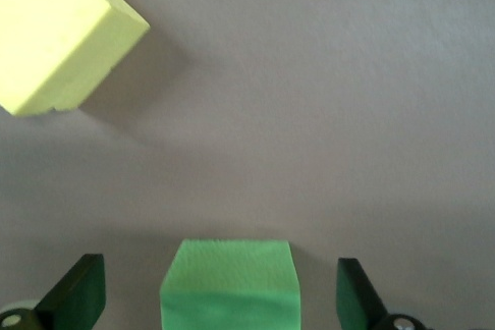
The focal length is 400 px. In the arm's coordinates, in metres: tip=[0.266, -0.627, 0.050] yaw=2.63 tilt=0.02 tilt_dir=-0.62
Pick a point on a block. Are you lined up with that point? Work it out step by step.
Block: pixel (17, 11)
Going straight down, the gripper lands at: (230, 228)
Gap right in the picture ≈ -0.080 m
Gap up in the picture ≈ 0.111 m
Picture right, in the arm's axes = (cos(yaw), sin(yaw)) = (cos(2.63), sin(2.63)) = (-0.872, 0.490)
Picture up, in the arm's axes = (-sin(yaw), cos(yaw)) = (-0.490, -0.872)
Move = gap right × picture right + gap up × picture up = -0.080 × (-0.872, 0.490) + 0.111 × (-0.490, -0.872) = (0.015, -0.136) m
Goal = tip + move = (0.266, -0.627) + (0.015, -0.136) = (0.281, -0.763) m
Length of the move = √(0.015² + (-0.136)²) = 0.137 m
Lined up (within 0.02 m)? 0.137 ≥ 0.02, so no
